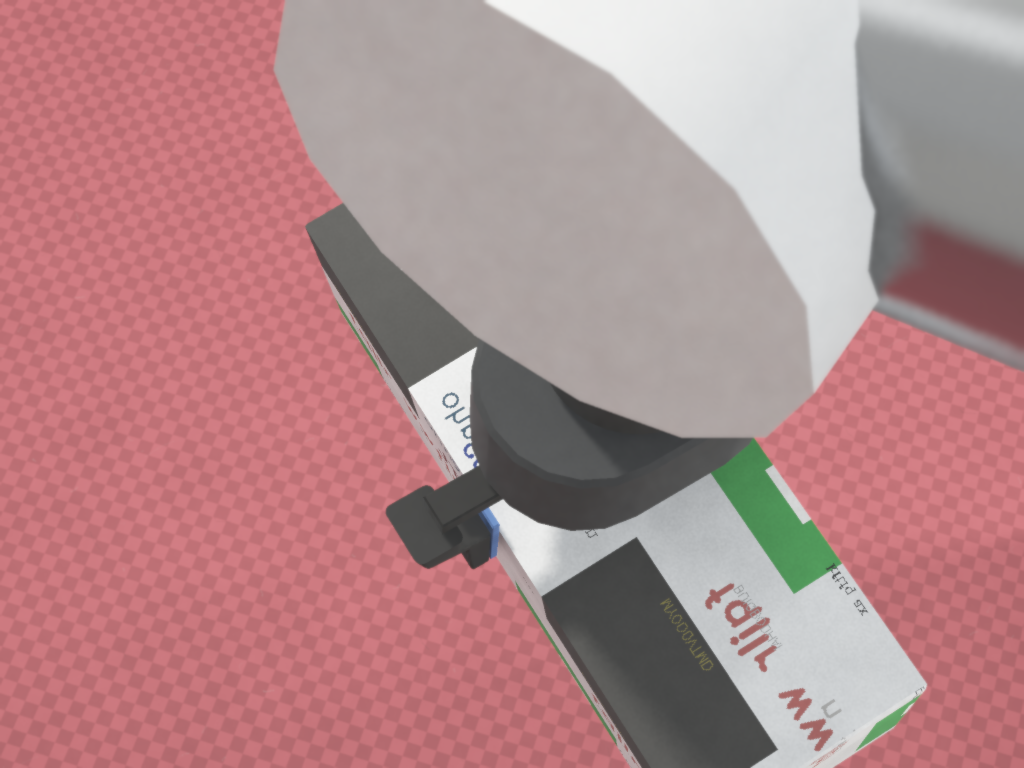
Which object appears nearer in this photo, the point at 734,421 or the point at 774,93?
the point at 774,93

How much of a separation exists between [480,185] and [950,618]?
1280 mm

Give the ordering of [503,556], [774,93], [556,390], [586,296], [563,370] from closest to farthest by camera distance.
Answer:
[774,93] → [586,296] → [563,370] → [556,390] → [503,556]

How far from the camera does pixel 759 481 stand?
1.647 feet

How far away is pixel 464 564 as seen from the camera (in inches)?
60.18

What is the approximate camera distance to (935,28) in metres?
0.260

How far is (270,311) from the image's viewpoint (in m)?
1.630

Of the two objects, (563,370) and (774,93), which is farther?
(563,370)

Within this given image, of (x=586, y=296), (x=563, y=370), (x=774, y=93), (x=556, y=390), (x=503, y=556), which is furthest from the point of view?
(x=503, y=556)

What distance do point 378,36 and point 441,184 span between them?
0.032 m

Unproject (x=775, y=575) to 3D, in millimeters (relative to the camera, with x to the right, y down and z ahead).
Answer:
(68, 49, 494)

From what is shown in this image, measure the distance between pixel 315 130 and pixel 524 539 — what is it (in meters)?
0.205

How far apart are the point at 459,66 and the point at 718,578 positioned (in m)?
0.250

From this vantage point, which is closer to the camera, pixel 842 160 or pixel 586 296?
pixel 842 160

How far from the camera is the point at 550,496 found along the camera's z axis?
1.486ft

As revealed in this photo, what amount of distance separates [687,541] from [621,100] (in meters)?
0.259

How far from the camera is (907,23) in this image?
26.2cm

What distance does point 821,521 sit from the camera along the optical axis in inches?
60.86

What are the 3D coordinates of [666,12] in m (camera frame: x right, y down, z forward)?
(0.020, -0.049, 0.254)

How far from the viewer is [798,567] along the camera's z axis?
0.494 metres

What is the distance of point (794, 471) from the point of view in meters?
1.565

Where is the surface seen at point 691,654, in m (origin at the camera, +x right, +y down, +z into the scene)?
(0.046, 0.069, 0.489)

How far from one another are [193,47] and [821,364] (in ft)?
5.050
